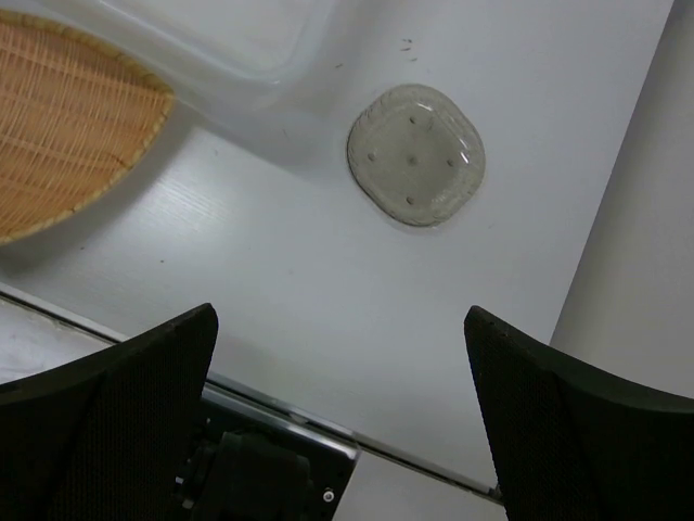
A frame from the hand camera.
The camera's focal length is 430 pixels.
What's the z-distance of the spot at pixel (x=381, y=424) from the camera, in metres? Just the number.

0.440

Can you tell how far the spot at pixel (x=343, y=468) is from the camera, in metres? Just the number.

0.421

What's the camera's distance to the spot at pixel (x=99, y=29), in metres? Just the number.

0.392

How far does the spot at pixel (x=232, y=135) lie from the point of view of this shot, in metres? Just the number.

0.430

